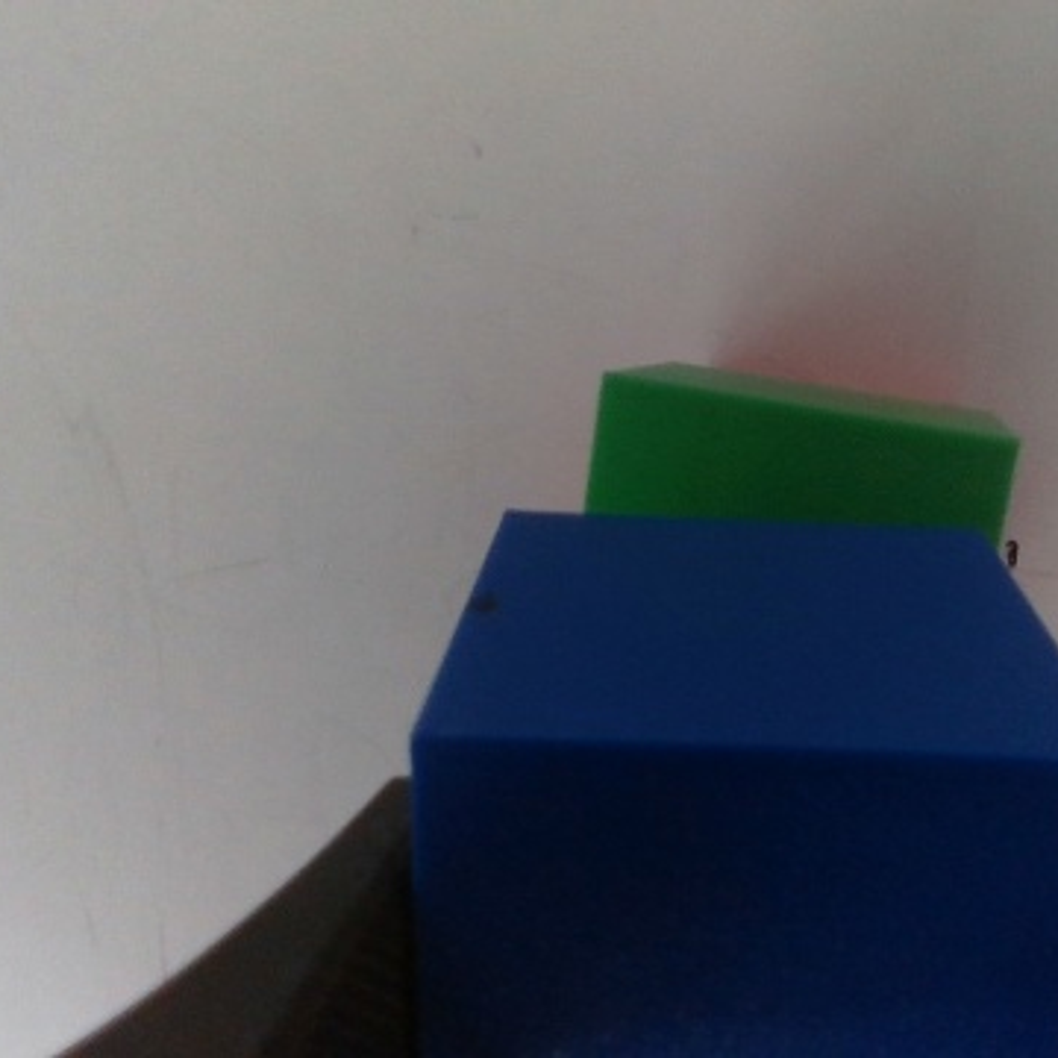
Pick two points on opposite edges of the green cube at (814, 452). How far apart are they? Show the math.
Physical size ≈ 5.9 cm
Endpoints: (593, 435), (1015, 469)
Size in pixels = √((1015 - 593)² + (469 - 435)²) = 423 px
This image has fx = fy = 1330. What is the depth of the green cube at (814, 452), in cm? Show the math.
Depth = focal length × physical size / size in pixels = 1330 × 5.9 / 423 = 18.6 cm
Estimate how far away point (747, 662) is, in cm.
11.6
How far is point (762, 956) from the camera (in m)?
0.10
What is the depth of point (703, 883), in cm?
10.3
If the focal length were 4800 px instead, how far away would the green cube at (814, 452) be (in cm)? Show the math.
Depth = focal length × physical size / size in pixels = 4800 × 5.9 / 423 = 67.0 cm
